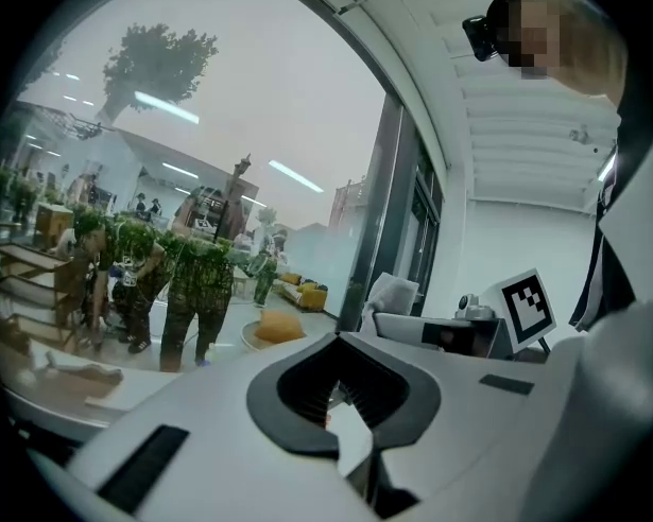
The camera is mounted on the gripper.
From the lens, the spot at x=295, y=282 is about 76.2 centimeters away.
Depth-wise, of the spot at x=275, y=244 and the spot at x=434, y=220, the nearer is the spot at x=275, y=244.
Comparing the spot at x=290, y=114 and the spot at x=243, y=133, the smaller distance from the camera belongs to the spot at x=243, y=133.
